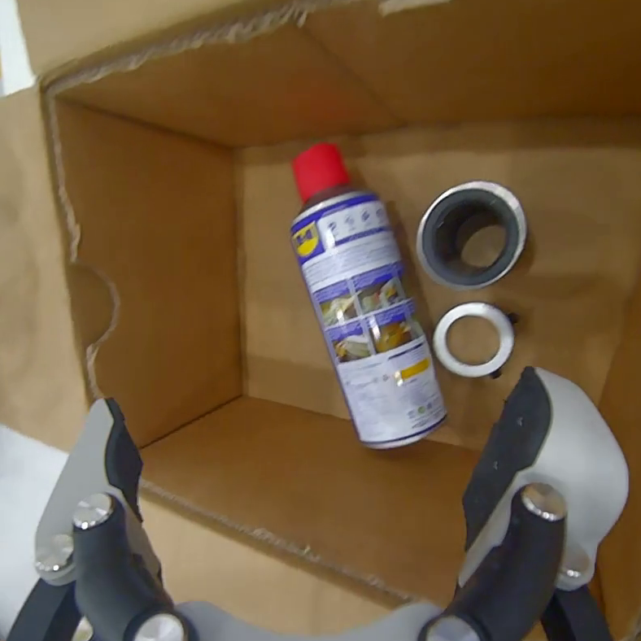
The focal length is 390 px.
Prompt: In this image, is the blue-and-white can narrower than 13 centimeters? Format: JSON
Response: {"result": true}

Prompt: Could you estimate how far the dark sleeve is from the camera? Measure in centimeters. Format: JSON
Response: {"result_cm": 24.8}

Prompt: Please, the length of the blue-and-white can? Measure in centimeters. Format: JSON
Response: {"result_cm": 19.7}

Prompt: What's the distance to the blue-and-white can from the camera position? Measure in centimeters. Format: JSON
Response: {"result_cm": 23.7}

